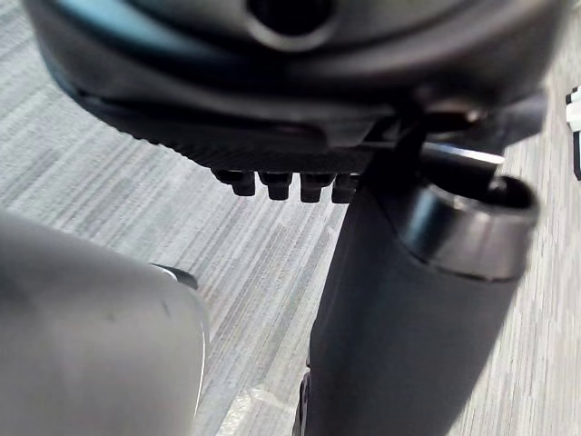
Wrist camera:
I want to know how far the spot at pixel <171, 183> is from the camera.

57.1 centimeters or so.

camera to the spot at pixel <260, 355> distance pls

The spot at pixel <260, 355> sits about 62.2 centimeters away.

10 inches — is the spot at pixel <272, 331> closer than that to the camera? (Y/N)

N

